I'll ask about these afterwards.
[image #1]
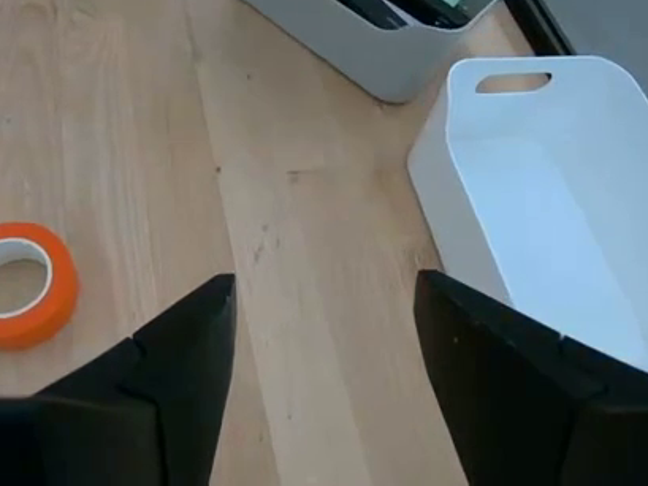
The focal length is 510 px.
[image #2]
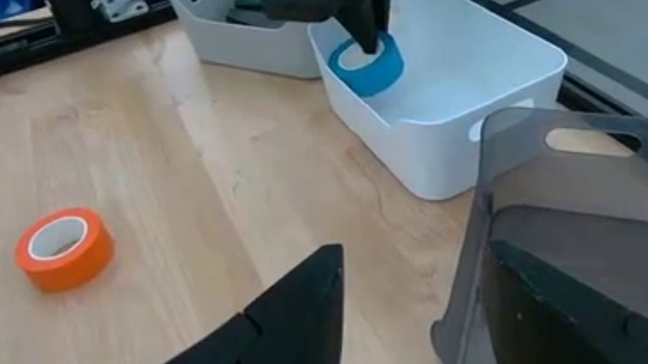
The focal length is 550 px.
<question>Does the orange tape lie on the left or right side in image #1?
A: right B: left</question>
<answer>B: left</answer>
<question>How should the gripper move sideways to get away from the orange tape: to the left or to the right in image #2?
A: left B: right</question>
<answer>B: right</answer>
